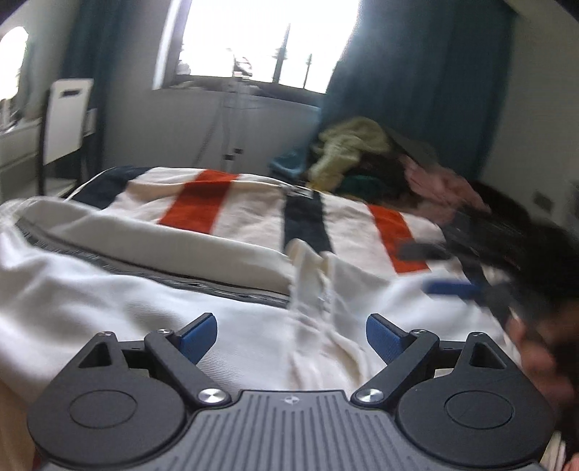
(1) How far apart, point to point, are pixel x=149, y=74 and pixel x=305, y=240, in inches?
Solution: 63.8
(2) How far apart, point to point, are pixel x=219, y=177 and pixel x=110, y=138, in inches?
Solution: 57.5
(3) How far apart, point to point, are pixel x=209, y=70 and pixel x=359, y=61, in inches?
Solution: 37.2
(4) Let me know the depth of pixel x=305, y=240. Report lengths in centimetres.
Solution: 45.8
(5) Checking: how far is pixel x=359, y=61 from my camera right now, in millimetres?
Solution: 1270
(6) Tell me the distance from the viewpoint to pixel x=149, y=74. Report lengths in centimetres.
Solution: 123.6
